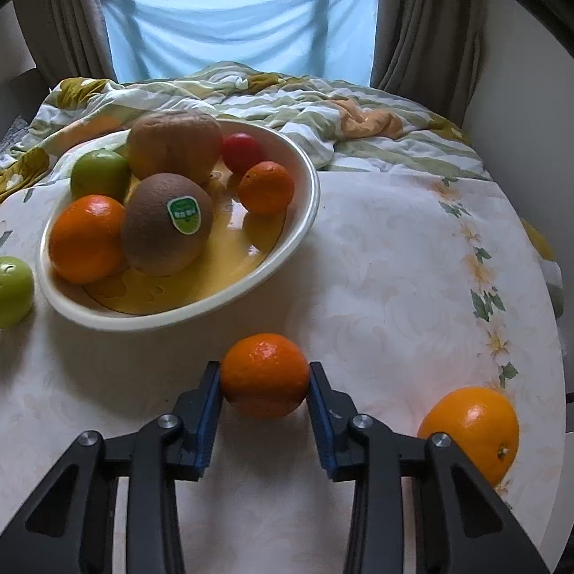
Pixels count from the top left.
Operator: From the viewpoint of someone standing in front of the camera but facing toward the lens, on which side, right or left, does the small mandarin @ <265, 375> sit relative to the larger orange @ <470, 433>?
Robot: right
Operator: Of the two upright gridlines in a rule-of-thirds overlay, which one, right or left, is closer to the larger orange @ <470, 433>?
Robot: right
